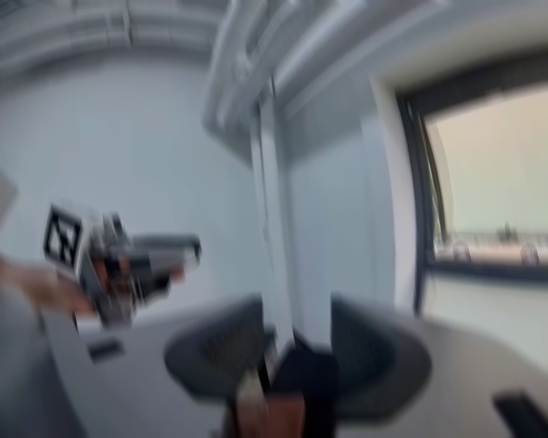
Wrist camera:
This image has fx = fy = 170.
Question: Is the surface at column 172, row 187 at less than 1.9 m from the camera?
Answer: yes

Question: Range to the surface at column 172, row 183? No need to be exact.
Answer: around 1.2 m

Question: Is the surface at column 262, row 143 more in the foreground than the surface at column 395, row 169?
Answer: no

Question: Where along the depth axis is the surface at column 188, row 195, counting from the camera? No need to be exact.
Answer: around 1.3 m

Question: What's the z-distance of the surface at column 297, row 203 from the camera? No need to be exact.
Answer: around 1.2 m

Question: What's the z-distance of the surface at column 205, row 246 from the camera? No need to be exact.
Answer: around 1.3 m

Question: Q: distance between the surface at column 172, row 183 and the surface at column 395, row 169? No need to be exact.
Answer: around 1.4 m

